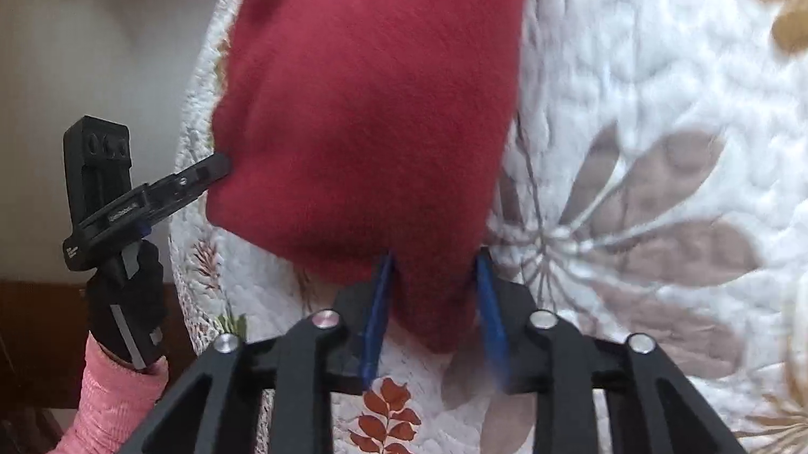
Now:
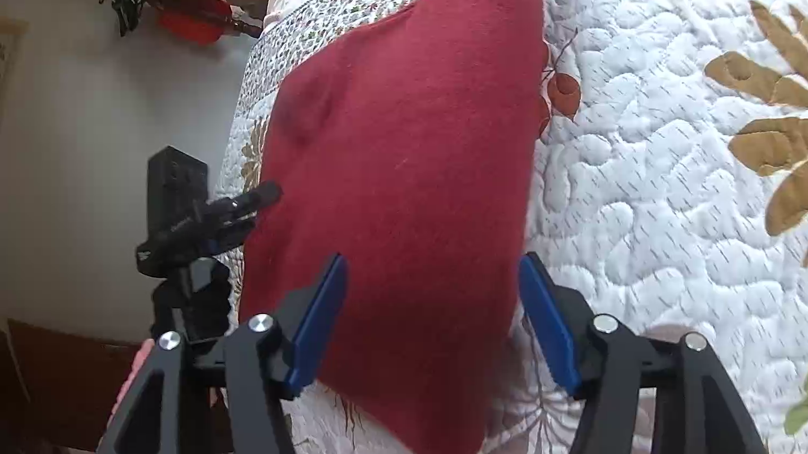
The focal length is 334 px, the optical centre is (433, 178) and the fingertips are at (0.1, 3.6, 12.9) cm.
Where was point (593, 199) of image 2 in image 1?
[591, 7]
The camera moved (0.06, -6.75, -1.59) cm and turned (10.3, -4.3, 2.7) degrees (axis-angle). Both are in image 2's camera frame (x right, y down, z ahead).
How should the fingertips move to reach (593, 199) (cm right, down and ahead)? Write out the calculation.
Match in image 1: (591, 7)
Lens distortion: too large to triangulate
Depth ≈ 14.5 cm
Right of the camera ≈ 7.6 cm
Down from the camera ≈ 1.0 cm
Offset = (right, down, depth) - fingertips = (7.6, 1.0, 14.5) - (0.1, 3.6, 12.9) = (7.5, -2.6, 1.6) cm
Is that point where the fingertips would close? no
